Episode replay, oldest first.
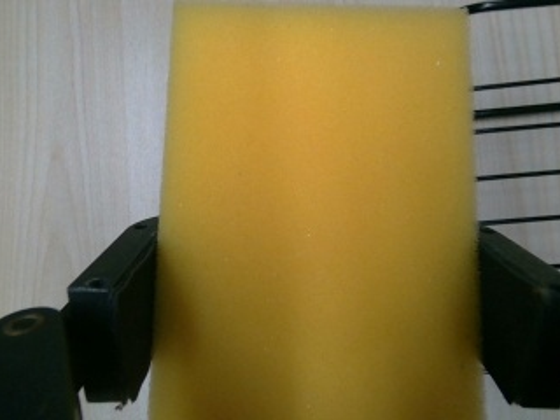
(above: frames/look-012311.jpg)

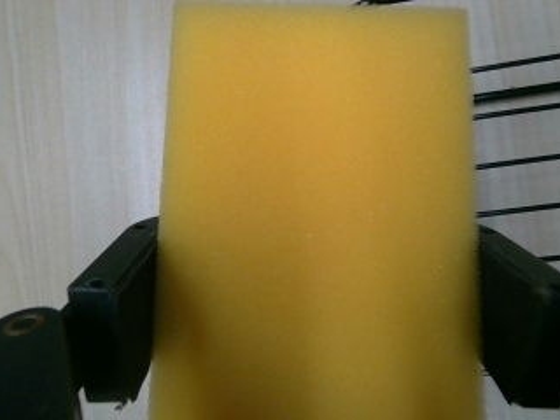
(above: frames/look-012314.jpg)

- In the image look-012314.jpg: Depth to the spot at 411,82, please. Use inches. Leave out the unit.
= 2.8
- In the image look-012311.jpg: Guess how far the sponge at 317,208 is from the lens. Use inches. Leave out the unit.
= 2.7
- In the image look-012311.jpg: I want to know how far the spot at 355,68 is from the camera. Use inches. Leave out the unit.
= 2.8
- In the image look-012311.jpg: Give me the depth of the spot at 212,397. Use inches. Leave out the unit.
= 2.6
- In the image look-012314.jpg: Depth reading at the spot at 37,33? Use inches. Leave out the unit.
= 7.7
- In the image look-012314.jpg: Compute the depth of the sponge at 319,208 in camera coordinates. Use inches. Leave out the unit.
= 2.7
